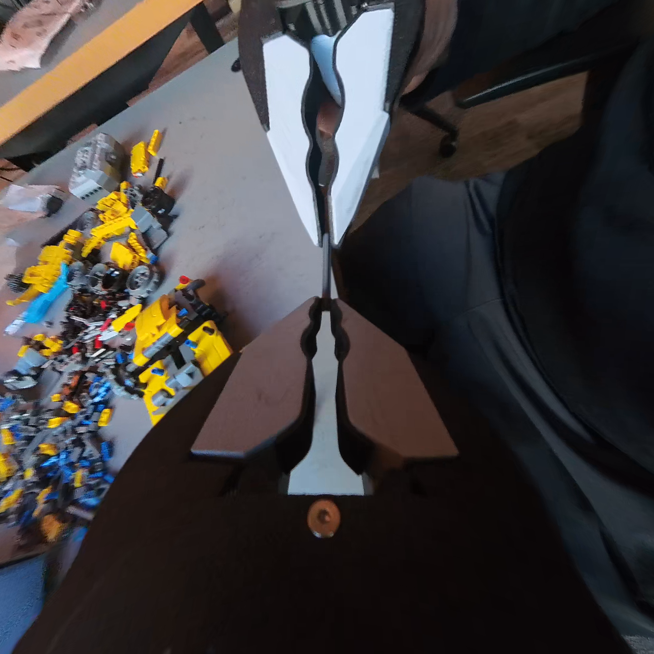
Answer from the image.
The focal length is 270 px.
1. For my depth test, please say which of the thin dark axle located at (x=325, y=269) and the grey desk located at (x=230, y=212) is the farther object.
grey desk
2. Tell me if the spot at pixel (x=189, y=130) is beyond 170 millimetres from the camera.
yes
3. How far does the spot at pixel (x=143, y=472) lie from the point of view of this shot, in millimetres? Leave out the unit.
61
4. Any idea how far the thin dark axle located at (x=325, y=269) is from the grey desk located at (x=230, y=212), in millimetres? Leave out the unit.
205
